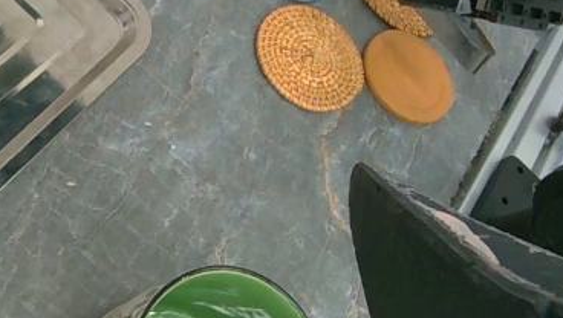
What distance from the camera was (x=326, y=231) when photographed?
0.504 m

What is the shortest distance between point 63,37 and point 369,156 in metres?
0.258

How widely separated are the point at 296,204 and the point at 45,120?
7.56 inches

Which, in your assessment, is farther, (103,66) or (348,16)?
(348,16)

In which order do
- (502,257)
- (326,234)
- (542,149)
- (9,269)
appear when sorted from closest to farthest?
(502,257), (9,269), (326,234), (542,149)

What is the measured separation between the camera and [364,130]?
55.7 centimetres

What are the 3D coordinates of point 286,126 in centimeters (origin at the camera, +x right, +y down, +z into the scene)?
(0.2, -2.6, 51.9)

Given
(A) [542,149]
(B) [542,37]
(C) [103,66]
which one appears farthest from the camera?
(B) [542,37]

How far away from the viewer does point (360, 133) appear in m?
0.554

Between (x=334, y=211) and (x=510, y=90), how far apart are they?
0.893 feet

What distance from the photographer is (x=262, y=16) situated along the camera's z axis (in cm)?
54.6

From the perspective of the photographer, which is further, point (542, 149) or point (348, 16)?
point (542, 149)

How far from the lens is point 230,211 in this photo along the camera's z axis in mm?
468

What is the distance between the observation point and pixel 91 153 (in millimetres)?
429

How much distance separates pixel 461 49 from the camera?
0.652 metres

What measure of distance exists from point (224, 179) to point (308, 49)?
0.474 ft

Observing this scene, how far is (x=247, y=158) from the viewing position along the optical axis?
491 millimetres

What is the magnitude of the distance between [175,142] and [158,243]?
74 millimetres

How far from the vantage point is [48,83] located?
0.428 m

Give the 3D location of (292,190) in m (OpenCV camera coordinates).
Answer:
(0.006, 0.022, 0.501)

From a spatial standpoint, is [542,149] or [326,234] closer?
[326,234]

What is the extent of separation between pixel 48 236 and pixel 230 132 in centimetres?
15.7

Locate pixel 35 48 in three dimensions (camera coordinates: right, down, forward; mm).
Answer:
(-169, -76, 432)
